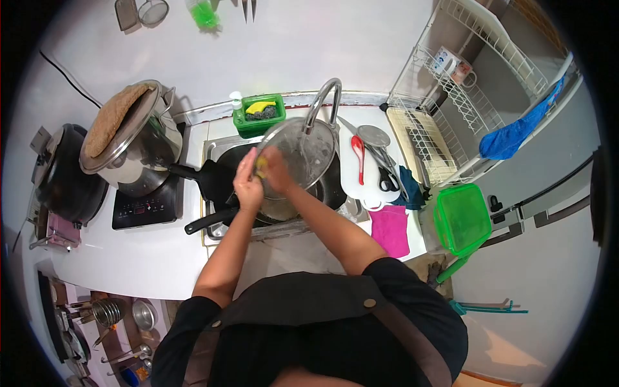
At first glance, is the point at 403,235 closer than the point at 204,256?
No

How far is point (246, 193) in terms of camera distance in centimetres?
41.0

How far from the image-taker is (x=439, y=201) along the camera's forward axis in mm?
416

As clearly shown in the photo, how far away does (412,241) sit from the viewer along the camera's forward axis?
0.52 m

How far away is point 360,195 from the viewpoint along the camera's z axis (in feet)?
1.83

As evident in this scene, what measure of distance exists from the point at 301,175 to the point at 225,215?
0.25m

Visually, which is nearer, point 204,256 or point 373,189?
point 204,256

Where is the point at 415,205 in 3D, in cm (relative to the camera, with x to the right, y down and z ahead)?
(35.2, 3.1, 55.5)

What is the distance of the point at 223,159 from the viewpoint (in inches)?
22.91

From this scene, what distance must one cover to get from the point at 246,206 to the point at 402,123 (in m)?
0.66

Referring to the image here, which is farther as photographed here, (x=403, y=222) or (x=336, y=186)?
(x=336, y=186)

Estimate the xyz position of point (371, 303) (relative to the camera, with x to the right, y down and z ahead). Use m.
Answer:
(0.085, 0.136, 0.211)

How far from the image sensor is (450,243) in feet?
1.24

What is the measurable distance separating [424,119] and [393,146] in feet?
0.97

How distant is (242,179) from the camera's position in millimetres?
408

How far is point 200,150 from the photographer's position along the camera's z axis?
576mm

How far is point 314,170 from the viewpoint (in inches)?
22.90

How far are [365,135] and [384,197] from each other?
209 mm

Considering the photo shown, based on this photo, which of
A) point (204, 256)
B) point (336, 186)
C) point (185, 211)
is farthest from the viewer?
point (336, 186)

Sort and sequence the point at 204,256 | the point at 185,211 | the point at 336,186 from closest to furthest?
1. the point at 204,256
2. the point at 185,211
3. the point at 336,186

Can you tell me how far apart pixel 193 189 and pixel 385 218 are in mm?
565

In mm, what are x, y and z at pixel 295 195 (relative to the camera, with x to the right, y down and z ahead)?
(-19, -1, 448)

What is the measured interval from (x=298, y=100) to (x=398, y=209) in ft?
1.59
